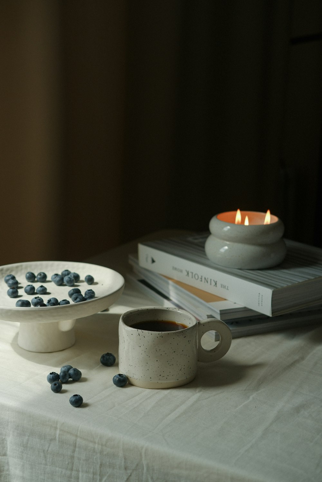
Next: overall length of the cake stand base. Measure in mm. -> 69 millimetres or so.
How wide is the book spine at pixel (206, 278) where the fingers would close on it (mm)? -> Close to 32 millimetres.
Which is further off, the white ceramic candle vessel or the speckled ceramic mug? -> That's the white ceramic candle vessel.
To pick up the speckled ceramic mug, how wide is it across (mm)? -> Just about 126 millimetres.
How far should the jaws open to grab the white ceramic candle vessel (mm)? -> Close to 107 millimetres.
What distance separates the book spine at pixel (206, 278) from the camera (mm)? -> Approximately 1064 millimetres.
